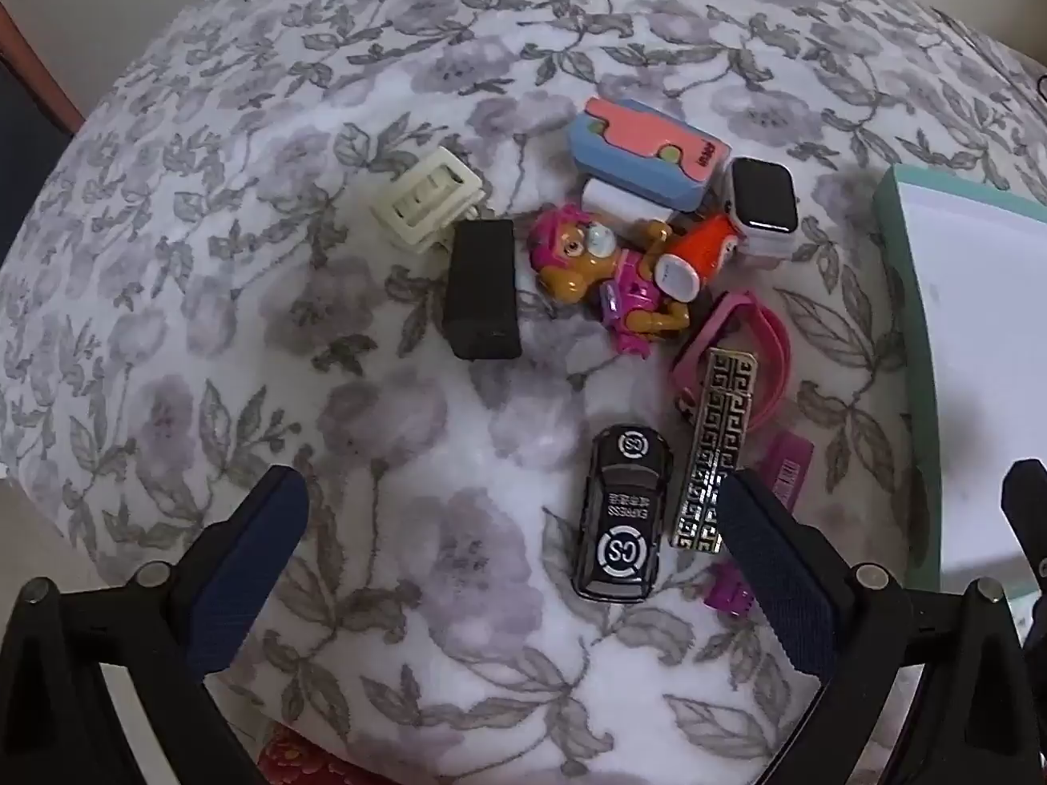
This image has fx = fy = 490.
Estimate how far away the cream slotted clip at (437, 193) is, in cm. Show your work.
Actual size ≈ 5.2 cm
Edges: (390, 231), (470, 168)
Size in the image = √((470 - 390)² + (231 - 168)²) = 102 px
Distance = focal length · actual size / size in the image = 490 · 5.2 / 102 = 25.0 cm
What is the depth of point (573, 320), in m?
0.23
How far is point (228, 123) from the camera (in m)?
0.34
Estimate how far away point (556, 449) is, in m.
0.21
